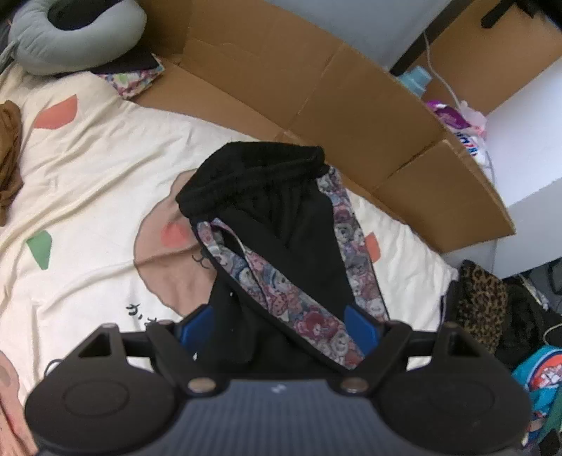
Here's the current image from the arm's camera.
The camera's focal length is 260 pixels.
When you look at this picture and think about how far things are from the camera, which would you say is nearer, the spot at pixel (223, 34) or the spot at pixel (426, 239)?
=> the spot at pixel (223, 34)
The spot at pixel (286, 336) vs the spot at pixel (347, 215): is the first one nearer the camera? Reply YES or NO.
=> YES
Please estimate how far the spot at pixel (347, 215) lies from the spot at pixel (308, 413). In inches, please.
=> 13.9 inches
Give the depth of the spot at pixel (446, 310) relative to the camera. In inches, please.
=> 17.0 inches
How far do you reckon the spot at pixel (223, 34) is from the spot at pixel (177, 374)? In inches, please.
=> 19.8 inches
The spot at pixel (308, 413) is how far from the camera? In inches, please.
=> 2.0 inches
